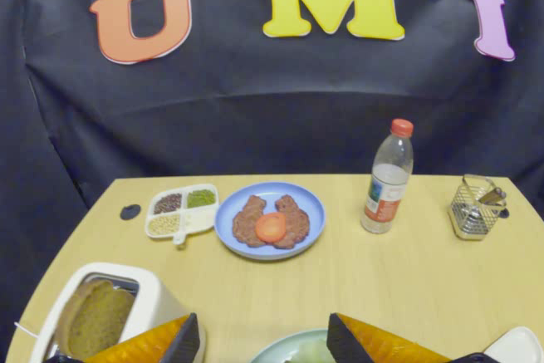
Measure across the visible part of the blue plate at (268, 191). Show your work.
Real span ≈ 20.4 cm
Edge pixels: (215, 221), (324, 221)
Apparent span = 324 − 215 = 109 px
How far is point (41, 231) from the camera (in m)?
0.601
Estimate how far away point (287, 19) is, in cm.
49.4
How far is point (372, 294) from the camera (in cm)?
36.0
